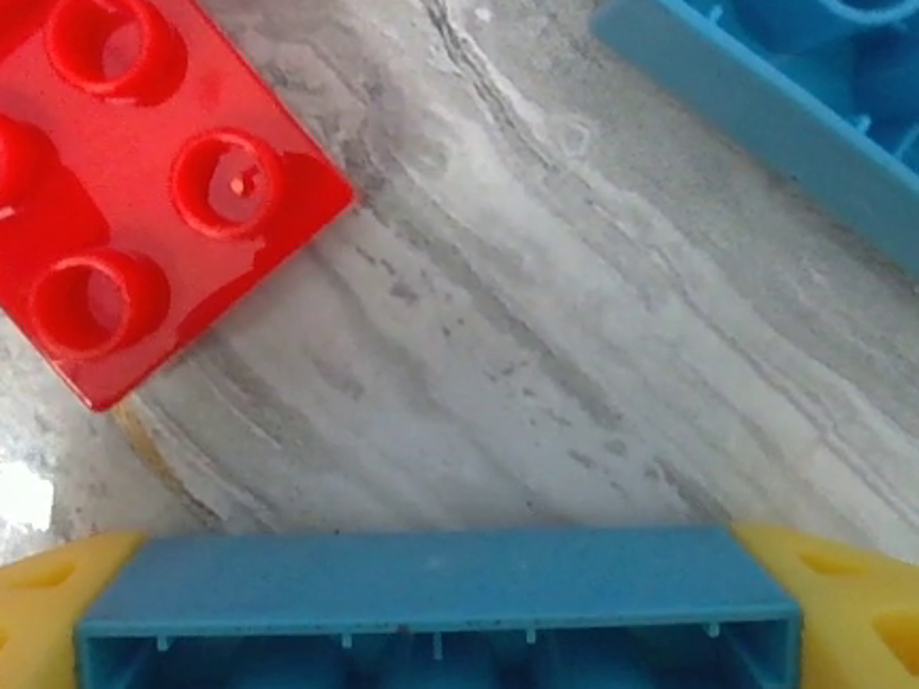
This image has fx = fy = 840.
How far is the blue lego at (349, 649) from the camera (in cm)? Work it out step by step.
Real size ≈ 6.4 cm
Edge pixels: (77, 649), (798, 649)
Size in pixels = 798 - 77 = 721 px
Depth = focal length * real size / size in pixels = 840 * 6.4 / 721 = 7.5 cm
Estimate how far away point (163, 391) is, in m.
0.094
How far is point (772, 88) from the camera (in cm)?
7.2
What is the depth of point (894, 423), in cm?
9.6
